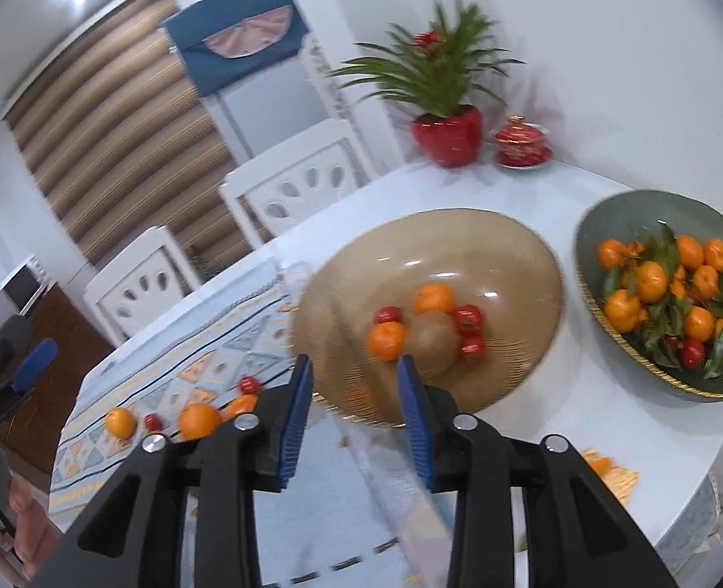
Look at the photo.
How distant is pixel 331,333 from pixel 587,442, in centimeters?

28.2 centimeters.

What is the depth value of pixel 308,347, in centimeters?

30.9 centimeters.

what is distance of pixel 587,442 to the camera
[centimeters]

18.1 centimeters.

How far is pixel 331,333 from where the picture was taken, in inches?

13.6 inches.

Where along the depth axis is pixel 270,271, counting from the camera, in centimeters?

55.3 centimeters.

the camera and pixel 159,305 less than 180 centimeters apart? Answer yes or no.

Yes.

